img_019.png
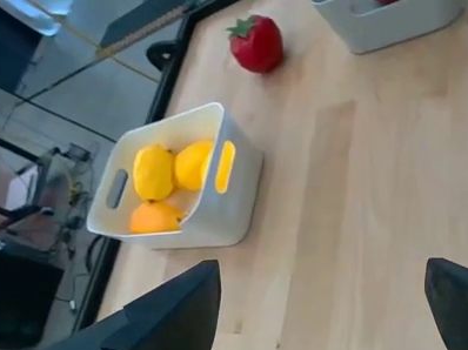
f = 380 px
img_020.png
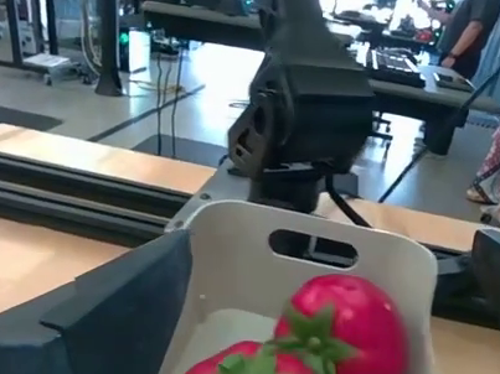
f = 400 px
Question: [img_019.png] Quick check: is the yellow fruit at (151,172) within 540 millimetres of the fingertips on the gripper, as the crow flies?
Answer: yes

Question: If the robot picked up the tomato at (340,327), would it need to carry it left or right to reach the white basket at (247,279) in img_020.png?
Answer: left

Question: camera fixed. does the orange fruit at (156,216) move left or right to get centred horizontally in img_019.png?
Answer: right

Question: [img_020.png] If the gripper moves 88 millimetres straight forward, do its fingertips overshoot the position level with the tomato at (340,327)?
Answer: yes

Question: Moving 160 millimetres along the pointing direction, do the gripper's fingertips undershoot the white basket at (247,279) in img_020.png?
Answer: no

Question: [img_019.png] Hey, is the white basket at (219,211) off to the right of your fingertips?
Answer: no

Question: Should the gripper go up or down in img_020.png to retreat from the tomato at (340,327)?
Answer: up

